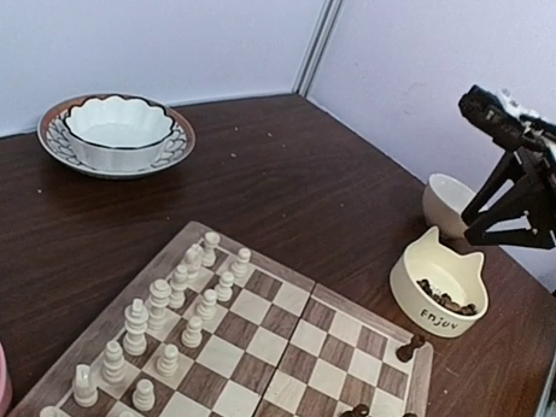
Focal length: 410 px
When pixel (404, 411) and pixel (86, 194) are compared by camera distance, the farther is pixel (86, 194).
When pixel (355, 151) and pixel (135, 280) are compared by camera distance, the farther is pixel (355, 151).
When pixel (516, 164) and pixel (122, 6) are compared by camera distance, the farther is pixel (122, 6).
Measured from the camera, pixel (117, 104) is 51.4 cm away.
